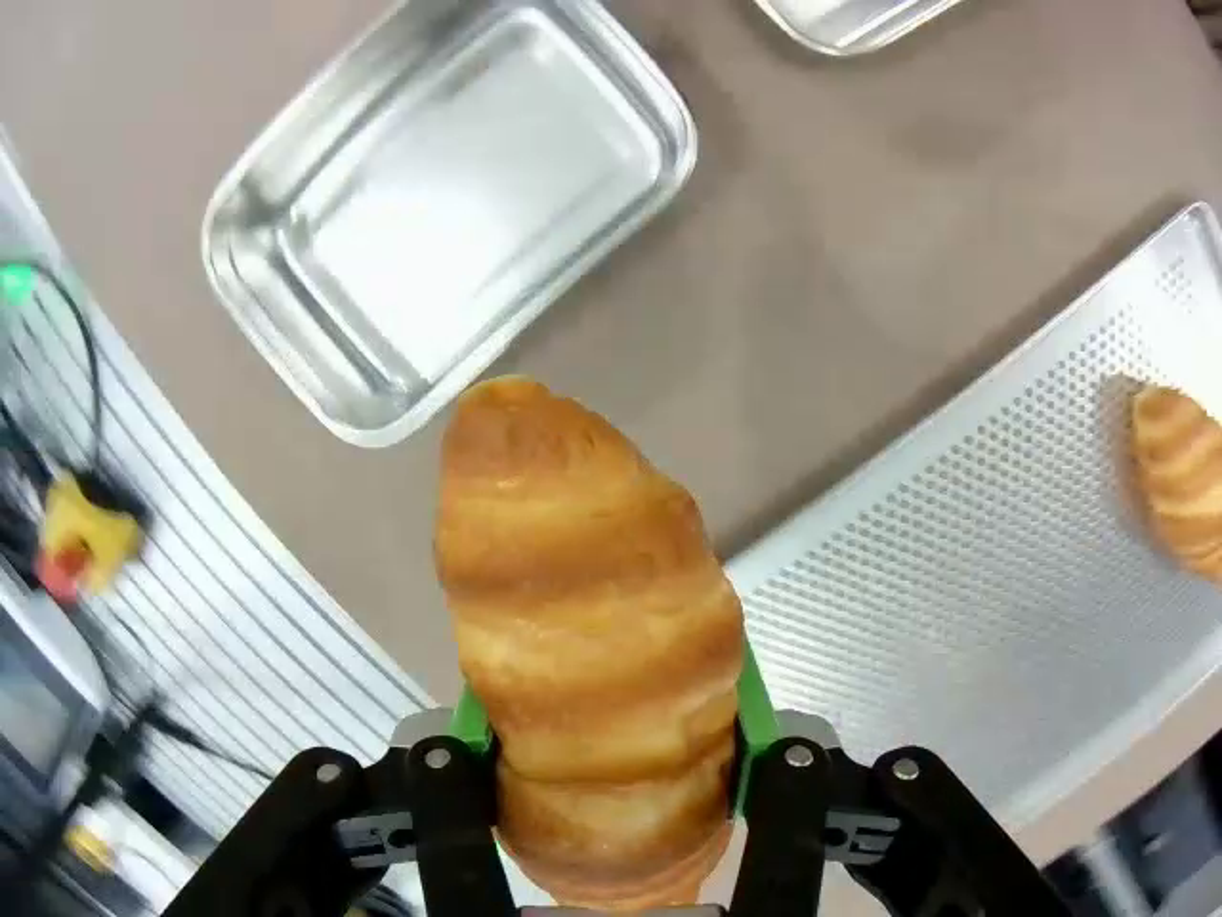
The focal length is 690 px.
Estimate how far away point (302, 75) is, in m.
0.265
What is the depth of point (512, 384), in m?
0.109
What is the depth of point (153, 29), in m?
0.253
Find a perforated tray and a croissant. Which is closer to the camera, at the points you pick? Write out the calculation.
Perforated tray: at (974, 602), depth: about 33.6 cm
Croissant: at (596, 610), depth: about 9.9 cm
Depths: 9.9 < 33.6
Closer: croissant
